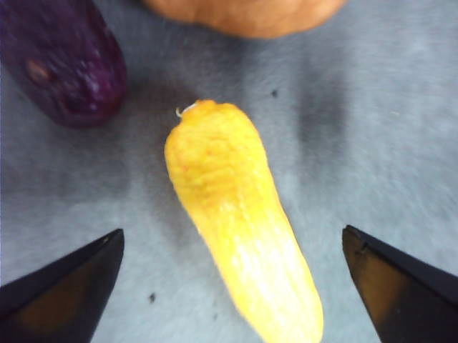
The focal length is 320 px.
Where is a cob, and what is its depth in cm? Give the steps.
Position in the image: (236, 222)
Endpoints: (205, 241), (284, 212)
Size in pixels = sqrt((284 - 205)^2 + (241 - 212)^2) = 84 px
Physical size: about 3.8 cm
Distance from the camera = focal length * physical size / size in pixels = 320 * 3.8 / 84 = 14.5 cm
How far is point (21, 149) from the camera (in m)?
0.150
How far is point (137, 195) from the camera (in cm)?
16.4
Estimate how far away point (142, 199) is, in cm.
16.5
